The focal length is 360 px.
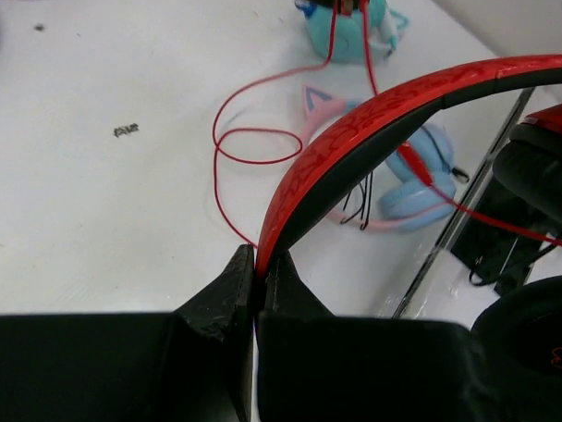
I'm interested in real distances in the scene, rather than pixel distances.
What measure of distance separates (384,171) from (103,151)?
0.349m

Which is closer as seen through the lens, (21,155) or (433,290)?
(21,155)

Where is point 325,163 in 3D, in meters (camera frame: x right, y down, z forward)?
(0.013, -0.014, 0.106)

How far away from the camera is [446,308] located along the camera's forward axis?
1.486 ft

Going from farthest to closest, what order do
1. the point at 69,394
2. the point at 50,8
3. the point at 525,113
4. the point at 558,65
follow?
1. the point at 525,113
2. the point at 50,8
3. the point at 558,65
4. the point at 69,394

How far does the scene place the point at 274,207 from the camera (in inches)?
4.59

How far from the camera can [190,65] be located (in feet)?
1.554

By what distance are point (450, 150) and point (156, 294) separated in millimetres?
379

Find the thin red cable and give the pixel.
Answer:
[252,147]

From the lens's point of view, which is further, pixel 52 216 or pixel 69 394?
pixel 52 216

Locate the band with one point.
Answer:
(372, 119)

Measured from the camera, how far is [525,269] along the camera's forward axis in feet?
1.646

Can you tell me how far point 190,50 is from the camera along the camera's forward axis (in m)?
0.481

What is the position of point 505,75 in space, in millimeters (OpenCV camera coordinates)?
(62, -37, 99)

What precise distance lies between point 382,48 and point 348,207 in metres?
0.241

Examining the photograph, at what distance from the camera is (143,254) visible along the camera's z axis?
1.262 ft

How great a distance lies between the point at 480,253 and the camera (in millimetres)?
482

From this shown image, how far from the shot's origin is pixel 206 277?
395mm

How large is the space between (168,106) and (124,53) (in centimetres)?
9.2
